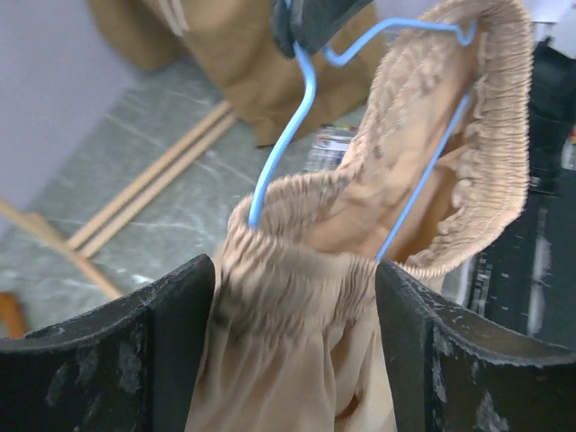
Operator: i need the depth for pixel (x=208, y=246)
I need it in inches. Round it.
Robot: 22 in
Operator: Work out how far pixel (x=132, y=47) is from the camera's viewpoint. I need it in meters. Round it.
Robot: 0.73 m
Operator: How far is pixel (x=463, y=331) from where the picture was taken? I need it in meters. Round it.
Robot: 0.08 m
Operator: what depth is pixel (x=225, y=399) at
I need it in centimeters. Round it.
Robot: 13 cm
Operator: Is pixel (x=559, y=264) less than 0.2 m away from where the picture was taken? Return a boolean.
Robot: false
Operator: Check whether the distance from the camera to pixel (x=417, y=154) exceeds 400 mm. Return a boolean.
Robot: false
